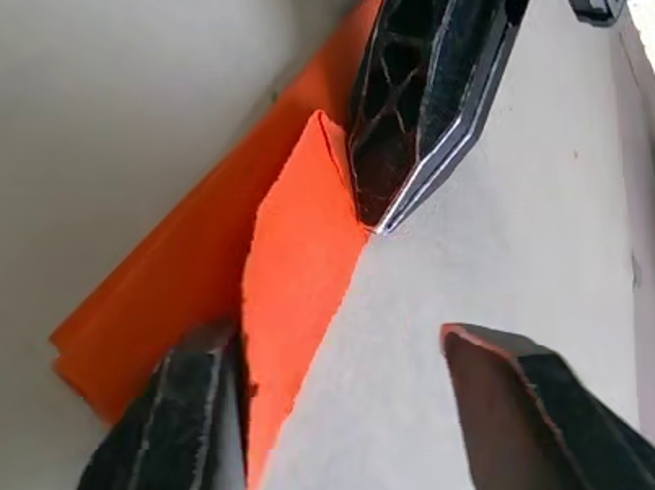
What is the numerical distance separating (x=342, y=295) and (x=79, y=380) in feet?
0.211

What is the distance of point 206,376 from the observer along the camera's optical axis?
7.4 cm

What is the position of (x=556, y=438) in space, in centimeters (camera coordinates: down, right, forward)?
(2.0, 2.4, 6.6)

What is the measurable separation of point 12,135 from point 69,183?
0.010m

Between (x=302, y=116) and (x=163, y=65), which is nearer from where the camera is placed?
(x=163, y=65)

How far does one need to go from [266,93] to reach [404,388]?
0.076m

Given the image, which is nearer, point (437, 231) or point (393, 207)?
point (393, 207)

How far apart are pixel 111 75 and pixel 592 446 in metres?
0.089

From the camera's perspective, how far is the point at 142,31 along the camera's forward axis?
0.113m

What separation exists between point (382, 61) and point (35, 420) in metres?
0.097

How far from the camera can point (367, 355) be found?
5.67 inches

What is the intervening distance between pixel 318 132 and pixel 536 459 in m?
0.087

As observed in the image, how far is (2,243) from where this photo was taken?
0.084 m

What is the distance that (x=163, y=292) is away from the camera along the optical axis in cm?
10.1

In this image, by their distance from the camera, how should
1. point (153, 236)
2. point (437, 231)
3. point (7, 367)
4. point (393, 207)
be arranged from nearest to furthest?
point (7, 367)
point (153, 236)
point (393, 207)
point (437, 231)

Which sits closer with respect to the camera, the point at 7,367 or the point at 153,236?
the point at 7,367

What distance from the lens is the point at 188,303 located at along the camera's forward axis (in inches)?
4.09

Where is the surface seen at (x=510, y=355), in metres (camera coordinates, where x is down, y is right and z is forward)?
(0.014, 0.023, 0.079)

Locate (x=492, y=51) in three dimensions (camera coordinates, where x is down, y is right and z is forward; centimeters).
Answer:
(-4.1, 3.5, 13.7)

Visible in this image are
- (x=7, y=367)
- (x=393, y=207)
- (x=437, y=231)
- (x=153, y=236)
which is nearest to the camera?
(x=7, y=367)

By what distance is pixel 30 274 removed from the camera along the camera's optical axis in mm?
86

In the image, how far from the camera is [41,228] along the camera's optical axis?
0.290ft

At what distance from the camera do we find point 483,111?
0.140 meters
